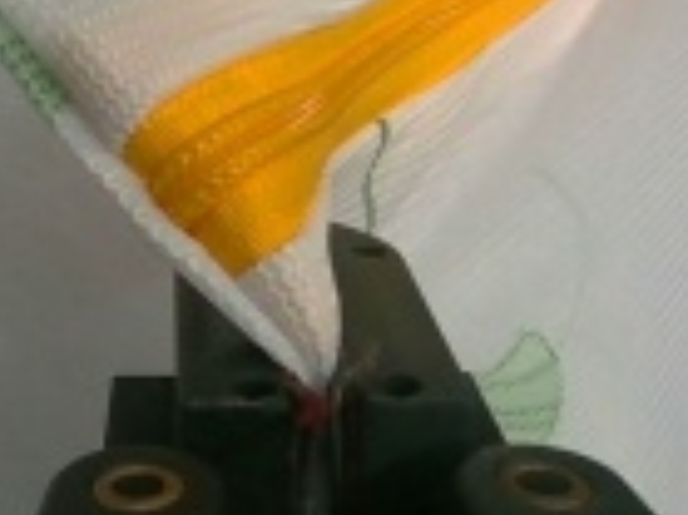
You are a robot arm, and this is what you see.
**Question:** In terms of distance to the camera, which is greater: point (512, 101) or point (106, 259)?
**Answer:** point (512, 101)

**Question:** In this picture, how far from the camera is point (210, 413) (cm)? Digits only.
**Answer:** 7.9

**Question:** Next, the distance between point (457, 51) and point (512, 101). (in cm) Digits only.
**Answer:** 1.4

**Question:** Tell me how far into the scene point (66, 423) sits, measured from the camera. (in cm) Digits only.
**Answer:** 12.6

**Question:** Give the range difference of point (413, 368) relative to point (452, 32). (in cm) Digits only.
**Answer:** -10.0

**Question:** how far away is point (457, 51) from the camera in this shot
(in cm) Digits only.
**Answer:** 18.5

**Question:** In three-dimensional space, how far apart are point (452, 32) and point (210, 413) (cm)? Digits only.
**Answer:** 12.1

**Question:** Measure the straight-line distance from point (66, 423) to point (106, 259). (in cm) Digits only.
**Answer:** 2.2

